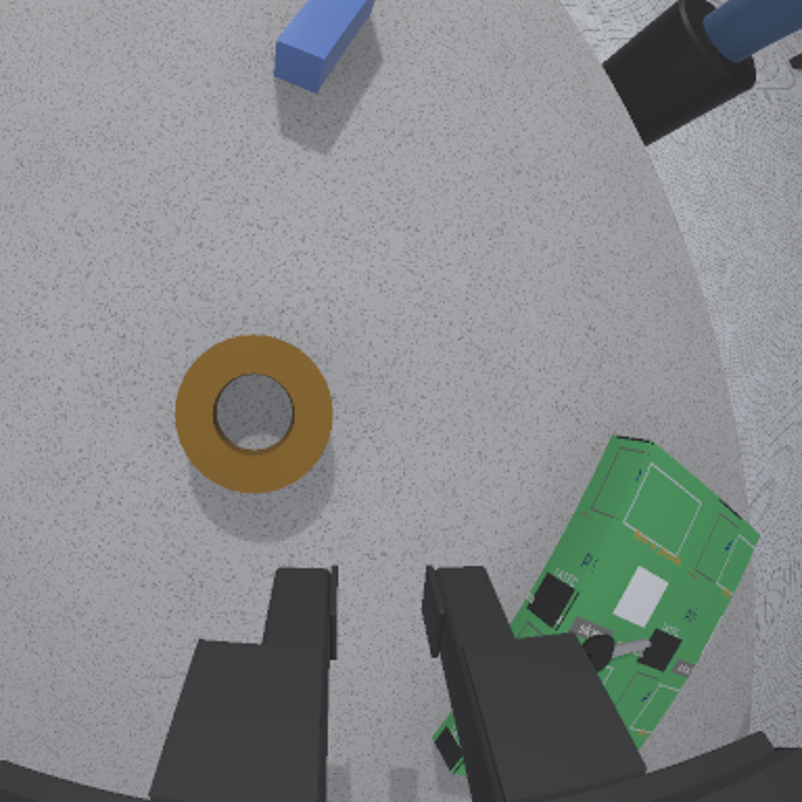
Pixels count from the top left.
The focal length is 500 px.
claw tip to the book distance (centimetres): 17.5
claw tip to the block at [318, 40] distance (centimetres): 21.2
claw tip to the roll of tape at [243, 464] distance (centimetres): 9.5
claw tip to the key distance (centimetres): 17.5
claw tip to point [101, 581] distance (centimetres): 15.4
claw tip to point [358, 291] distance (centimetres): 13.9
